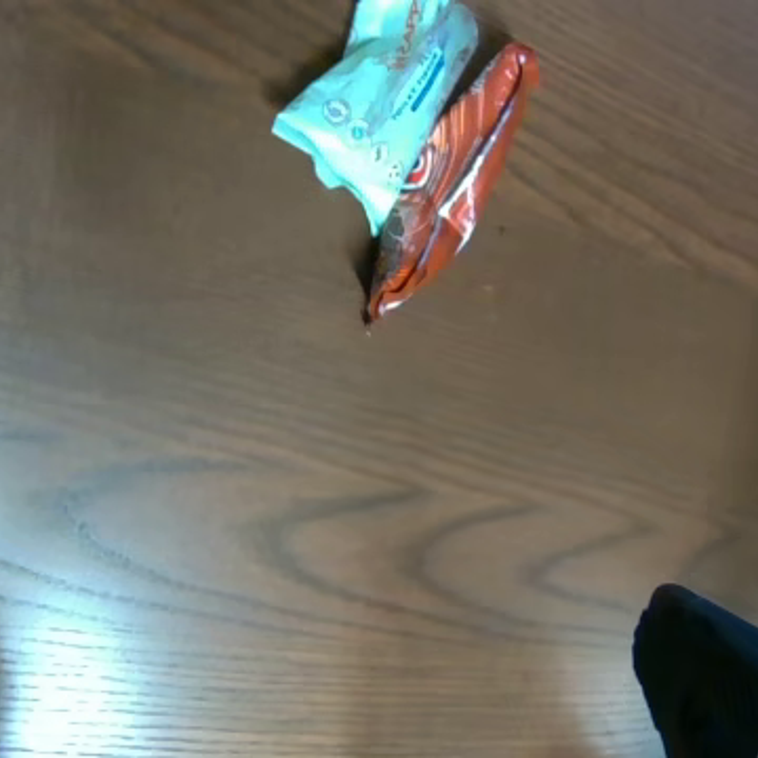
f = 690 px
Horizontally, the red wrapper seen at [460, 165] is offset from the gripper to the right.
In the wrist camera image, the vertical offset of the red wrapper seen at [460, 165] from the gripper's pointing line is 0.015 m up.
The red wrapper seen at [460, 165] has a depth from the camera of 0.367 m.
